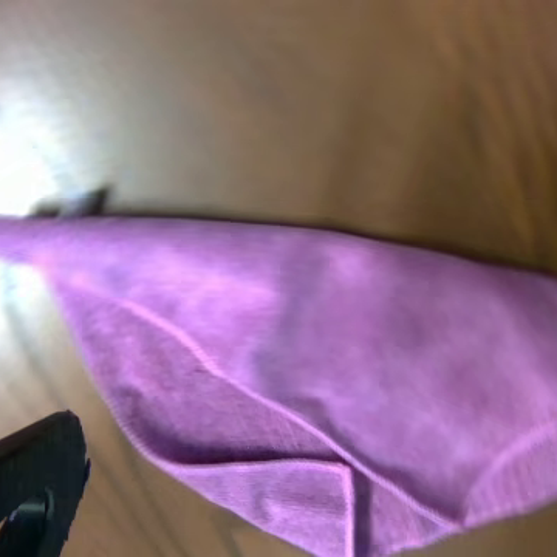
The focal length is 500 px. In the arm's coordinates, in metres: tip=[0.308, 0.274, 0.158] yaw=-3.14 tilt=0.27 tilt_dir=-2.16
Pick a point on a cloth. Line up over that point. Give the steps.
Cloth: at (355, 379)
Going straight down, the gripper lands at: (277, 286)
Offset right in the picture ≈ 0.042 m
Offset up in the picture ≈ -0.057 m
Picture right, in the arm's axes = (cos(yaw), sin(yaw)) = (cos(-3.14), sin(-3.14)) = (-1.000, -0.002)
Picture up, in the arm's axes = (-sin(yaw), cos(yaw)) = (0.002, -1.000)
Move = offset right · picture right + offset up · picture up = 0.042 · (-1.000, -0.002) + (-0.057) · (0.002, -1.000) = (-0.042, 0.057) m
New position = tip + move = (0.308, 0.274) + (-0.042, 0.057) = (0.266, 0.331) m
Distance to move = √((-0.042)² + 0.057²) = 0.071 m
Already lined up (within 0.02 m)? 0.071 ≥ 0.02, so no
